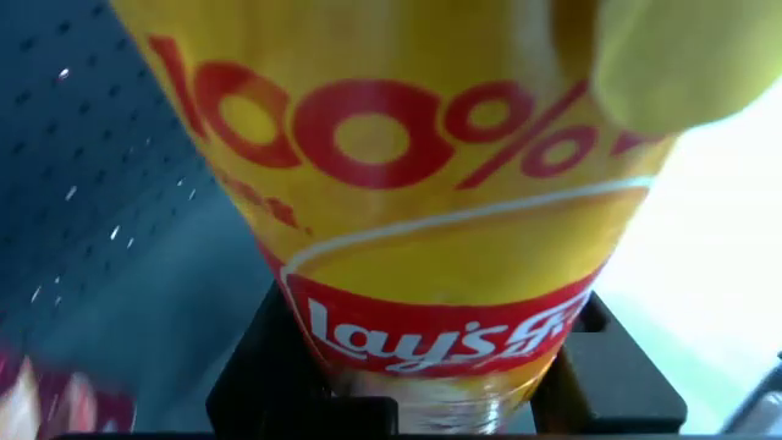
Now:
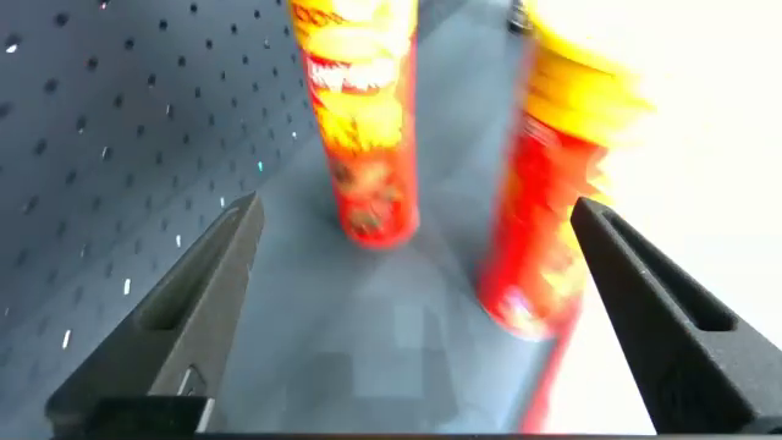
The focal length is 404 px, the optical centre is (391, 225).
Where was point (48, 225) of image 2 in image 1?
[140, 139]
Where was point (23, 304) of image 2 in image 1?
[123, 199]
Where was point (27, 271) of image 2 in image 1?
[126, 173]
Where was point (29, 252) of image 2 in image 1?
[128, 158]
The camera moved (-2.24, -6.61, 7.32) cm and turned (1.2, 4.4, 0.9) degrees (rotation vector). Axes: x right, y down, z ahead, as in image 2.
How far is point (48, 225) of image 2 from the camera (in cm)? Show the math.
Same point in image 1: (140, 139)
Lens distortion: small
With the camera's turn undone = (140, 139) rotated by (-1.2, -4.4, -0.9) degrees = (95, 148)
Disparity in y = 148 - 225 = -77 px
Pixels from centre = 148 - 225 = -77 px
Depth = (focal length * move down - pixels from centre * move ahead) / disparity = (404 * (-6.61) - (-77) * 7.32) / (-77) = (-2670.44 - (-563.64)) / (-77) = -2106.8 / (-77) = 27.4 cm
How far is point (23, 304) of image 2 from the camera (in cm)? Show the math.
Same point in image 1: (123, 199)
Lens distortion: small
With the camera's turn undone = (123, 199) rotated by (-1.2, -4.4, -0.9) degrees = (76, 211)
Disparity in y = 211 - 304 = -93 px
Pixels from centre = 211 - 225 = -14 px
Depth = (focal length * move down - pixels from centre * move ahead) / disparity = (404 * (-6.61) - (-14) * 7.32) / (-93) = (-2670.44 - (-102.48)) / (-93) = -2567.96 / (-93) = 27.6 cm
